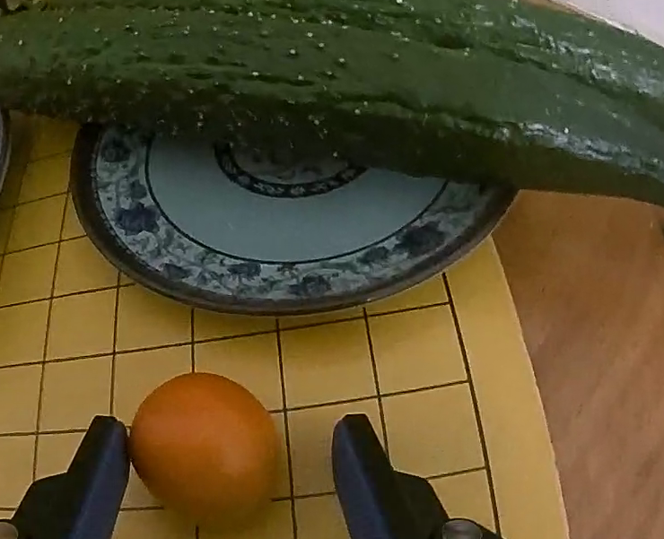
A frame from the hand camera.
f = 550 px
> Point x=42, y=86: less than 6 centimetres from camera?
no
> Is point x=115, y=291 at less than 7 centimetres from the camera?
no
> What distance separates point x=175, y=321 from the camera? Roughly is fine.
15 centimetres, roughly.
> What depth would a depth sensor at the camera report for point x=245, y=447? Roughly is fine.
I'd estimate 11 centimetres.
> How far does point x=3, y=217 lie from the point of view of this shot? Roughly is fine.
18 centimetres.
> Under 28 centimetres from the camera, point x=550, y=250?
yes
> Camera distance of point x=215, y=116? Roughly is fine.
Roughly 14 centimetres.
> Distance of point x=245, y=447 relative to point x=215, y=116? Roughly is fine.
I get 8 centimetres.
